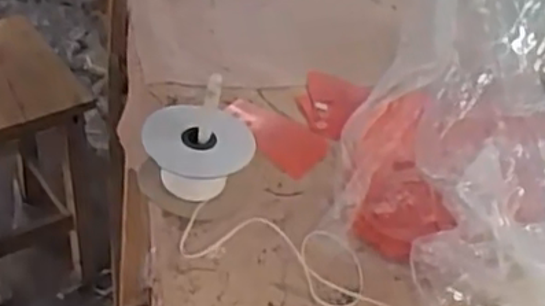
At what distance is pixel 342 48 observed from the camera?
32.51 inches

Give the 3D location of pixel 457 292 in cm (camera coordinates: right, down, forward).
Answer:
(13.3, 10.1, 57.2)

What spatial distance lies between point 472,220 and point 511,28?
0.149 m

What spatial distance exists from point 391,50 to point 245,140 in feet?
0.882

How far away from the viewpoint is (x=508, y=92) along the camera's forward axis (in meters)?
0.578

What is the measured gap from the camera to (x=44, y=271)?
1.466 metres

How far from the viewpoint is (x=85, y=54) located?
2020 millimetres

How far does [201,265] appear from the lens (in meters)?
0.586

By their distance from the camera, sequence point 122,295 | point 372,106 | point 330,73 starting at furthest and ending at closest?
point 122,295, point 330,73, point 372,106

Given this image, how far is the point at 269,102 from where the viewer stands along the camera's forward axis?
76.1 cm

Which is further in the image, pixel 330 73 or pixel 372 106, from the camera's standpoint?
pixel 330 73

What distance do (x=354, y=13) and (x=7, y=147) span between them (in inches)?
35.35

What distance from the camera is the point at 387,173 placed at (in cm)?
67.2

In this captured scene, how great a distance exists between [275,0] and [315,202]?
0.323 metres

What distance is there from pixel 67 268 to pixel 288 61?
33.14 inches

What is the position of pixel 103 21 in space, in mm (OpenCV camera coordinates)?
(-472, -369, 2118)

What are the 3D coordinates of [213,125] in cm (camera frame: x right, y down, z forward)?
(-4.9, -2.3, 63.6)

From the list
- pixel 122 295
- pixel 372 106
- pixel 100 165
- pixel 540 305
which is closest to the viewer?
pixel 540 305

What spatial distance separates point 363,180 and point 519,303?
6.70 inches

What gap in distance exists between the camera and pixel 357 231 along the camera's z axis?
2.060 ft

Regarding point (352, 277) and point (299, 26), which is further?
point (299, 26)

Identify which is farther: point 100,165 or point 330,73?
point 100,165

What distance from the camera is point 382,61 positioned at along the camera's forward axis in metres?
0.816
